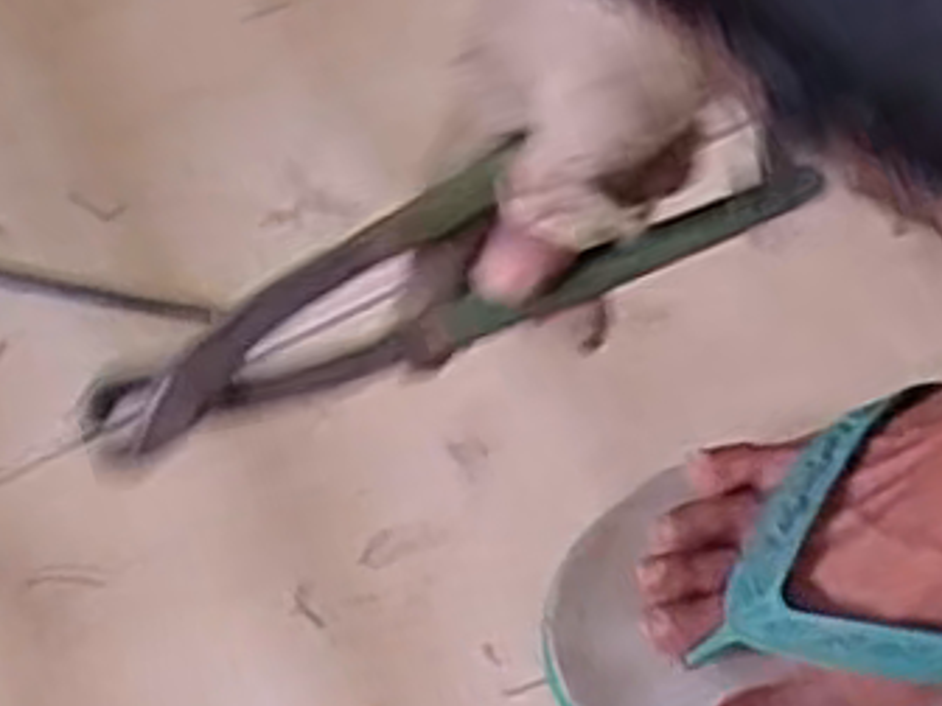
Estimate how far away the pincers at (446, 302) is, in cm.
45.7
